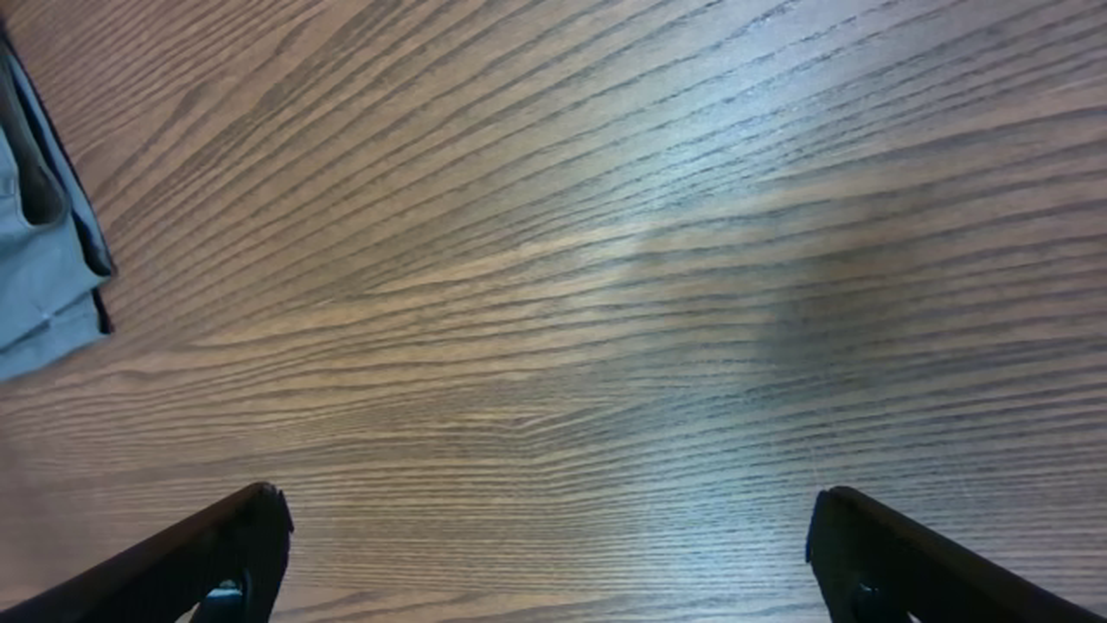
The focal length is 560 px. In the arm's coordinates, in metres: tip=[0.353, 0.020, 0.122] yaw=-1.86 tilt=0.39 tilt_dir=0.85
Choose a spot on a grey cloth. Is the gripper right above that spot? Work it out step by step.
Grey cloth: at (56, 262)
Spot straight below the gripper: (672, 314)
Error right in the picture: about -0.381 m
Error up in the picture: about -0.006 m, after correcting for the viewing angle (in raw pixels, the point is above the landing spot)
Picture right, in the arm's axes = (cos(yaw), sin(yaw)) = (cos(-1.86), sin(-1.86)) = (-0.285, -0.958)
Picture up, in the arm's axes = (-sin(yaw), cos(yaw)) = (0.958, -0.285)
Move = error right * picture right + error up * picture up = -0.381 * (-0.285, -0.958) + (-0.006) * (0.958, -0.285) = (0.103, 0.367) m
Goal = tip + move = (0.353, 0.020) + (0.103, 0.367) = (0.456, 0.387) m
Length of the move = sqrt(0.103^2 + 0.367^2) = 0.381 m
Lined up (within 0.02 m)? 0.381 >= 0.02, so no
